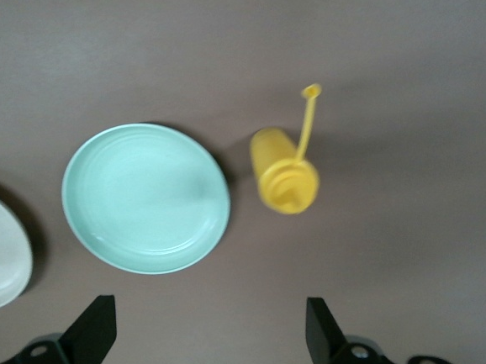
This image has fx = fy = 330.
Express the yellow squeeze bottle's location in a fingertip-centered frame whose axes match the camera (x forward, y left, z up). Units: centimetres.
(9.2, -5.1, 6.6)
